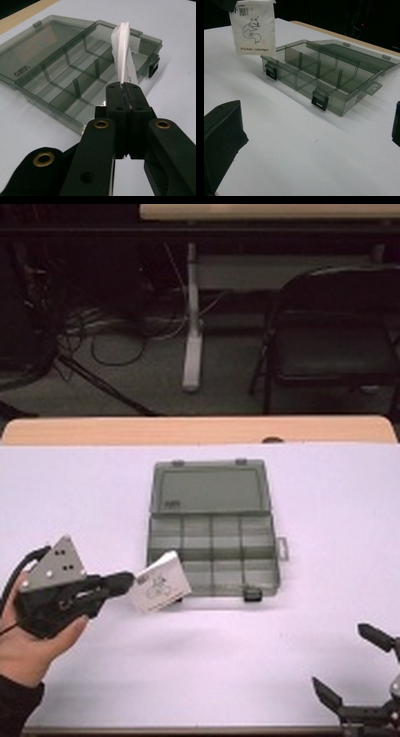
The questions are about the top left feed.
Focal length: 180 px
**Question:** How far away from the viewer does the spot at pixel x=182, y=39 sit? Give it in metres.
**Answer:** around 0.353 metres

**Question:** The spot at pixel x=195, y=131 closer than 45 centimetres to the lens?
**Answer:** yes

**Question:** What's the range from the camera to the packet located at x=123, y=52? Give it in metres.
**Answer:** around 0.125 metres

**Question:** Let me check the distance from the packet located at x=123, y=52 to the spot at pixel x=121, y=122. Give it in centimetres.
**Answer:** around 6.1 centimetres

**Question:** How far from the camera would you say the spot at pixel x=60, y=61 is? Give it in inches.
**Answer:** around 11.8 inches

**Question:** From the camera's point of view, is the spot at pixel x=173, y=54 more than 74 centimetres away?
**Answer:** no

